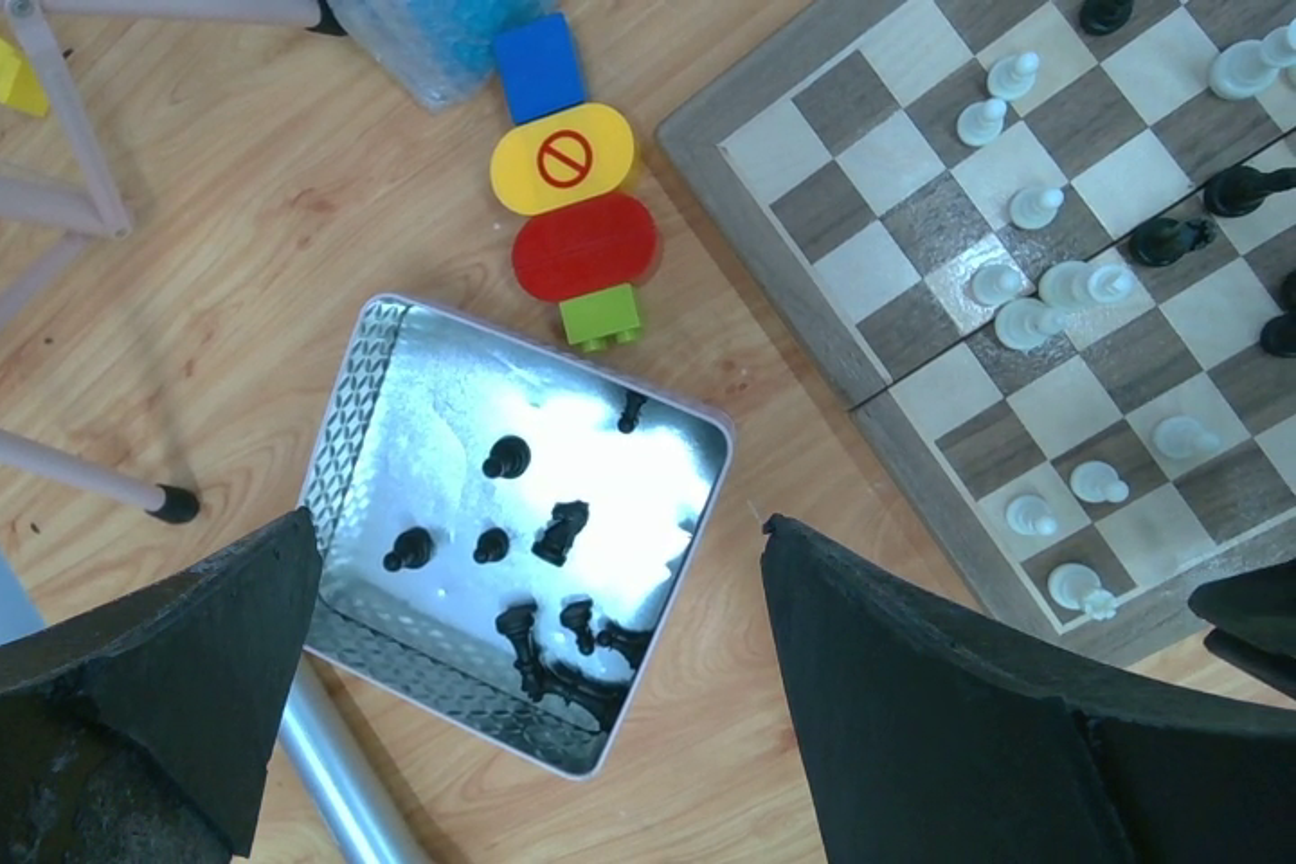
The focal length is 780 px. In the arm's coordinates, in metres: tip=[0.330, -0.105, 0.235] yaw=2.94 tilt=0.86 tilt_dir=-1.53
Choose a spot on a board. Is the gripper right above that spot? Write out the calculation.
Board: pixel (848, 193)
Spot straight below the gripper: (665, 447)
Error right in the image ~ 0.073 m
Error up in the image ~ 0.107 m
Image right, in the arm's axes = (cos(yaw), sin(yaw)) = (cos(2.94), sin(2.94)) = (-0.980, 0.200)
Image up, in the arm's axes = (-sin(yaw), cos(yaw)) = (-0.200, -0.980)
Move = error right * image right + error up * image up = 0.073 * (-0.980, 0.200) + 0.107 * (-0.200, -0.980) = (-0.093, -0.090) m
Target = tip + move = (0.330, -0.105) + (-0.093, -0.090) = (0.237, -0.195) m
Distance to move = sqrt((-0.093)**2 + (-0.090)**2) = 0.129 m
Lined up (within 0.02 m)? 0.129 >= 0.02, so no
